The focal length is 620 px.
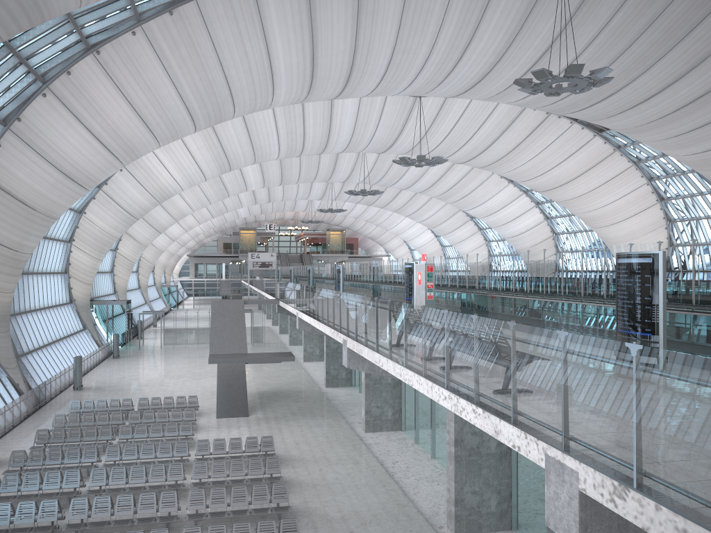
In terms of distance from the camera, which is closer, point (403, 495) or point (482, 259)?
point (403, 495)

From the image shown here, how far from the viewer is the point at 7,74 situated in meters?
22.0

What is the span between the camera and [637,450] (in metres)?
4.41

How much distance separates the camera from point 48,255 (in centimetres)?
3955

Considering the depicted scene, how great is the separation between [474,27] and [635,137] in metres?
17.9

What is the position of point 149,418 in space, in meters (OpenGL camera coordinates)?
(-8.49, -6.26, -25.40)

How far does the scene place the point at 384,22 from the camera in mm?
27703

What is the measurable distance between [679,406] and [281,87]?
2913 cm

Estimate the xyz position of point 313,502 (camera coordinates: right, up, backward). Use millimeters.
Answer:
(-1188, -6685, -17411)

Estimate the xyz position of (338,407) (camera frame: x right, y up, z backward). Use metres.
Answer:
(-0.83, -6.86, -29.90)

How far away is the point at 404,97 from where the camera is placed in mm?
44920

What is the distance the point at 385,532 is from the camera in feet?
50.6

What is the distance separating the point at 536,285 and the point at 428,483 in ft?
23.0

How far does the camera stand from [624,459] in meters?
4.56

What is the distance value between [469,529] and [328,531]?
3.56 meters

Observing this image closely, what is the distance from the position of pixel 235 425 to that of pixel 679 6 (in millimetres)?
27599

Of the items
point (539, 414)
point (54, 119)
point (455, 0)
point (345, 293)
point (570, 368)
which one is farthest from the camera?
point (455, 0)

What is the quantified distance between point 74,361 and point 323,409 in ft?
48.5

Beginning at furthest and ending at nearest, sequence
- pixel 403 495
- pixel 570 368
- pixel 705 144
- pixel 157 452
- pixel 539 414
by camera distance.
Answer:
pixel 705 144
pixel 157 452
pixel 403 495
pixel 539 414
pixel 570 368

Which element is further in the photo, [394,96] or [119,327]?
[119,327]

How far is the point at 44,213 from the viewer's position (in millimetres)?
28957

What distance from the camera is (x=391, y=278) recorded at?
34.4m
